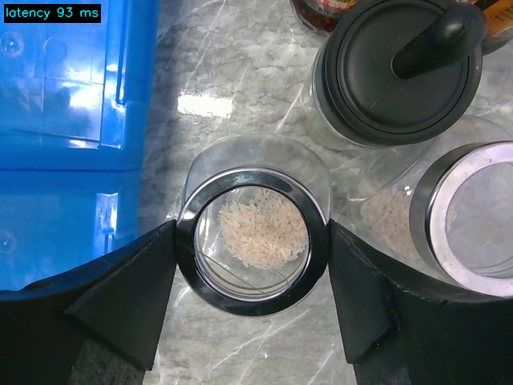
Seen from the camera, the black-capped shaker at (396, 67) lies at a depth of 11.8 cm.
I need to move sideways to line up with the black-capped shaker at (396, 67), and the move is 5.6 cm to the right.
